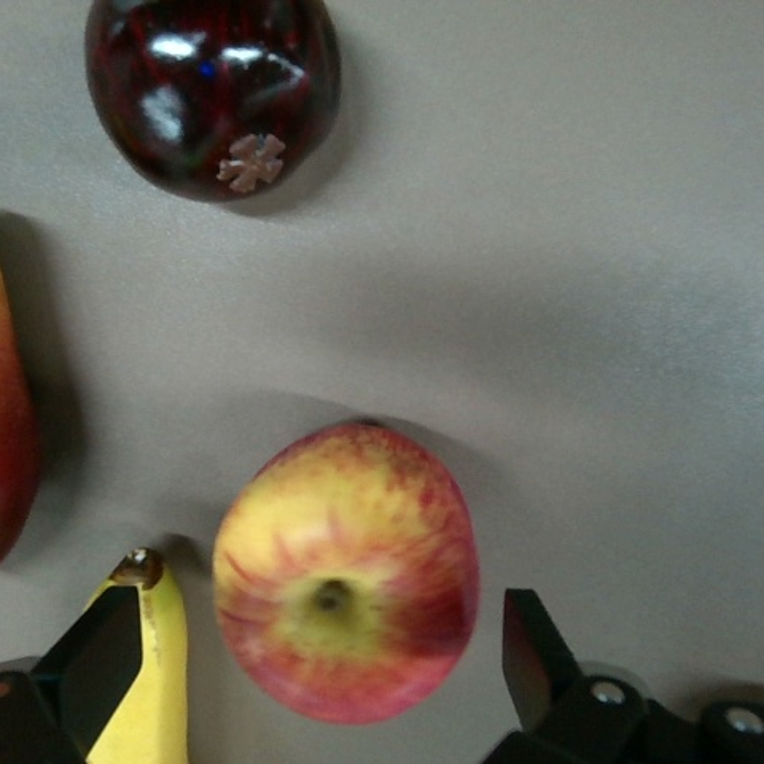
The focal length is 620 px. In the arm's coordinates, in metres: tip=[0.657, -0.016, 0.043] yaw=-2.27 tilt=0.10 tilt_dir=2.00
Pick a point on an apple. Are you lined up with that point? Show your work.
Apple: at (347, 591)
Going straight down, the gripper lands at: (321, 622)
Gap right in the picture ≈ 0.009 m
Gap up in the picture ≈ 0.018 m
Picture right, in the arm's axes = (cos(yaw), sin(yaw)) = (cos(-2.27), sin(-2.27)) = (-0.644, -0.765)
Picture up, in the arm's axes = (-sin(yaw), cos(yaw)) = (0.765, -0.644)
Move = gap right * picture right + gap up * picture up = 0.009 * (-0.644, -0.765) + 0.018 * (0.765, -0.644) = (0.008, -0.018) m
New position = tip + move = (0.657, -0.016) + (0.008, -0.018) = (0.665, -0.034) m
Distance to move = sqrt(0.008^2 + (-0.018)^2) = 0.01970 m
Lined up (within 0.02 m)? 0.01970 < 0.02, so yes
